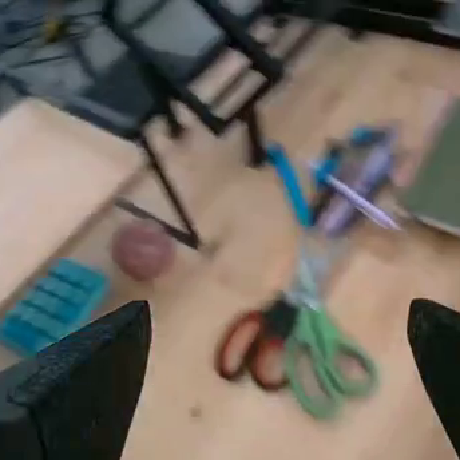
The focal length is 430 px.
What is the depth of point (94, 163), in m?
0.380
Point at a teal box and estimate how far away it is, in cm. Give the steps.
Position in the image: (54, 301)
Edge pixels: (17, 349), (91, 268)
Apparent span = √((91 - 17)² + (349 - 268)²) = 110 px
Physical span ≈ 11.0 cm
Depth = focal length · physical span / apparent span = 430 · 11.0 / 110 = 43.0 cm
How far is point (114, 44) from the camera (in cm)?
215.0
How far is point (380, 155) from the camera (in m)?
0.515
